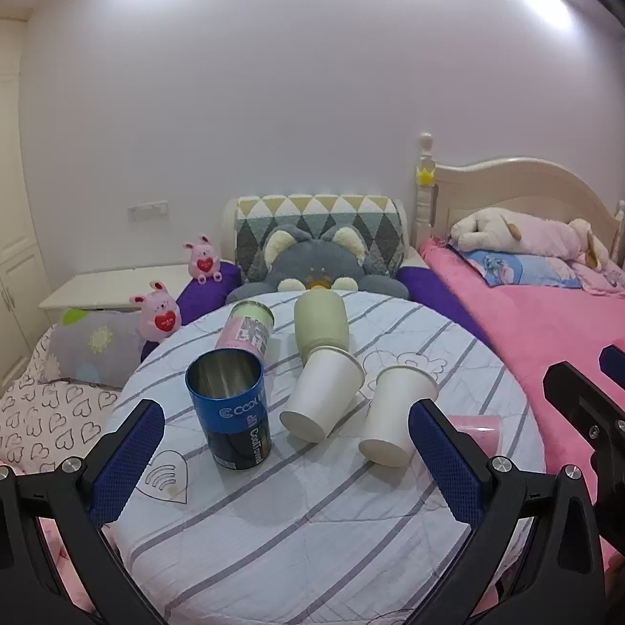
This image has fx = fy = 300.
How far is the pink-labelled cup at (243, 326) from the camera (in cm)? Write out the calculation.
True size ≈ 6.1 cm
Edges: (226, 321), (270, 335)
Size in pixels = √((270 - 226)² + (335 - 321)²) = 46 px
Depth = focal length × true size / size in pixels = 300 × 6.1 / 46 = 39.8 cm
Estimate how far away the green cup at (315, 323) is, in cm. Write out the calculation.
True size ≈ 7.2 cm
Edges: (294, 328), (347, 318)
Size in pixels = √((347 - 294)² + (328 - 318)²) = 54 px
Depth = focal length × true size / size in pixels = 300 × 7.2 / 54 = 40.0 cm
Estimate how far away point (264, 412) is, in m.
0.246
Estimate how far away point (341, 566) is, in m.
0.170
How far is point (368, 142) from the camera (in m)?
1.053
